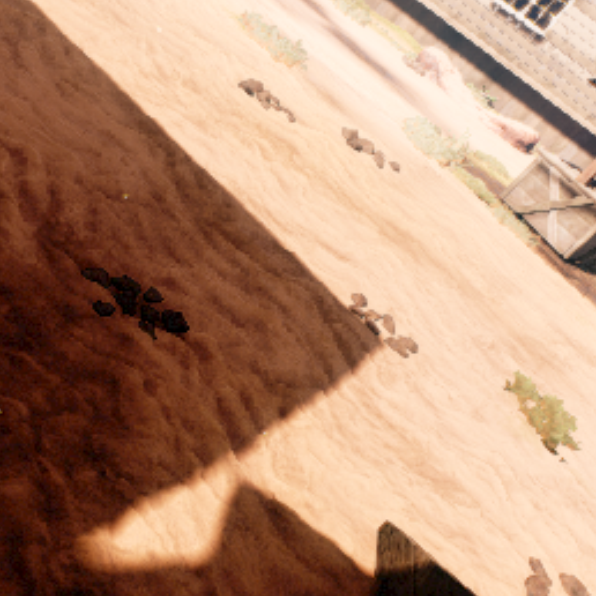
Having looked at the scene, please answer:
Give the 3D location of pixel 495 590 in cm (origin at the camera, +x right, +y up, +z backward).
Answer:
(84, -130, -348)

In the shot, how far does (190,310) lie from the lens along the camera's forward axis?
3.59 metres

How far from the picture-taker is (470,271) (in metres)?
6.95

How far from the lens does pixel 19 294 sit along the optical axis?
2647 mm

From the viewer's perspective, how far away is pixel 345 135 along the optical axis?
7.91 m

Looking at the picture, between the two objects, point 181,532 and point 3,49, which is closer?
point 181,532

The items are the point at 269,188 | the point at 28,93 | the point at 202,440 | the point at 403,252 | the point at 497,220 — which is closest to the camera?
the point at 202,440

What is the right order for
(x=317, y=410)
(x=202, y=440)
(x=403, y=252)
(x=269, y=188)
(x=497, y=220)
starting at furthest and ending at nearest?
(x=497, y=220)
(x=403, y=252)
(x=269, y=188)
(x=317, y=410)
(x=202, y=440)

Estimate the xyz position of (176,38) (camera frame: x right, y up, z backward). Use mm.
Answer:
(-1202, 2499, -7032)

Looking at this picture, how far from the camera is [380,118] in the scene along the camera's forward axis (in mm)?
9815

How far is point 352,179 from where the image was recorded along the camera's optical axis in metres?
6.98

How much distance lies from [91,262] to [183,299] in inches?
20.9

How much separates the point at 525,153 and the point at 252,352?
14.0m

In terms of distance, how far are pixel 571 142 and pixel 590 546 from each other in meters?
16.3

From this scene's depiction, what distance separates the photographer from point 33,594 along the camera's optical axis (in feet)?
5.77

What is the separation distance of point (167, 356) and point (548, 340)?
466 cm

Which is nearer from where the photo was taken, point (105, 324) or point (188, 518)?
point (188, 518)

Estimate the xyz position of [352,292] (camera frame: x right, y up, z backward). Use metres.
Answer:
(0.32, 0.04, -5.03)

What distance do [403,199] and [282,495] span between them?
4896 millimetres

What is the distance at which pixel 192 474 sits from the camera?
8.63 ft

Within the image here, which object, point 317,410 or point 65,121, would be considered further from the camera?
point 65,121

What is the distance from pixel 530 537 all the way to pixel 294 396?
1.45 m

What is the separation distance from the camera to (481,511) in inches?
154
